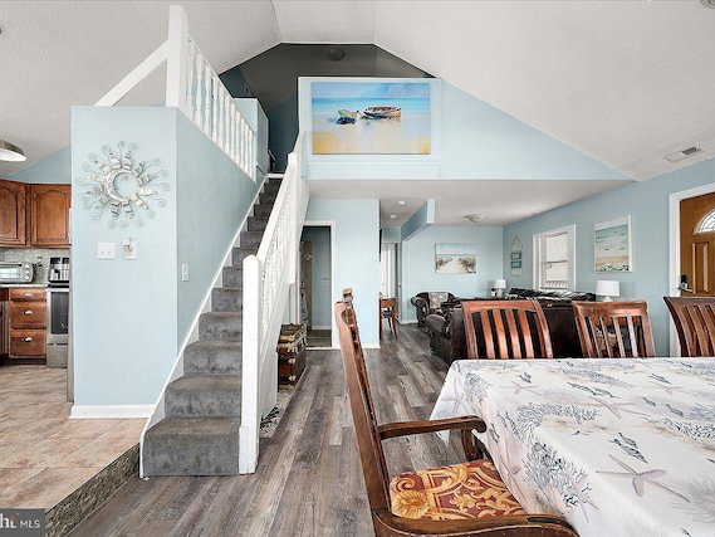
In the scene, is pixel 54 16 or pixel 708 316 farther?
pixel 54 16

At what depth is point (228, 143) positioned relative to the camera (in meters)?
3.56

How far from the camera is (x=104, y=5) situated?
320 centimetres

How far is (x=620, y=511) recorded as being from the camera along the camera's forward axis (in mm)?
602

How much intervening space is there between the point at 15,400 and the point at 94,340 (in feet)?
3.72

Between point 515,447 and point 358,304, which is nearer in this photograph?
point 515,447

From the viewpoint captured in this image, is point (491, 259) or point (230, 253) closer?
point (230, 253)

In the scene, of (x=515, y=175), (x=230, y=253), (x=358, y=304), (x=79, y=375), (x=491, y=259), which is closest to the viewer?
(x=79, y=375)

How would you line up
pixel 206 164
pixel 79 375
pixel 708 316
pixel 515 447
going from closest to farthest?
pixel 515 447
pixel 708 316
pixel 79 375
pixel 206 164

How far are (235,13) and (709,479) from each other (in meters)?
5.35

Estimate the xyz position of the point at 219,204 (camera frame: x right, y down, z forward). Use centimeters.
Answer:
(-130, -60, 328)

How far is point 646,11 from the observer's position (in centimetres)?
234

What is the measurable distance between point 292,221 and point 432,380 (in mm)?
2312

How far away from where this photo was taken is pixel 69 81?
363 cm

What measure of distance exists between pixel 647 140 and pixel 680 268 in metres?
1.46

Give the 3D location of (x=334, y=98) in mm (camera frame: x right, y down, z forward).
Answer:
(-288, -2168, 4440)

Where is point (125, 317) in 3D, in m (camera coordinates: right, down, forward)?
(-1.63, 0.34, 2.46)

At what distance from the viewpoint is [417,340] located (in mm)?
6393

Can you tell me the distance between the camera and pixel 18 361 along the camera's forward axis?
408cm

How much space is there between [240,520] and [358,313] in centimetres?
389

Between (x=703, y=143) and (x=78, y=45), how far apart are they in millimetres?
6026

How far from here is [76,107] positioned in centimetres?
249

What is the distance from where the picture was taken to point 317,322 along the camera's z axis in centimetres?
765
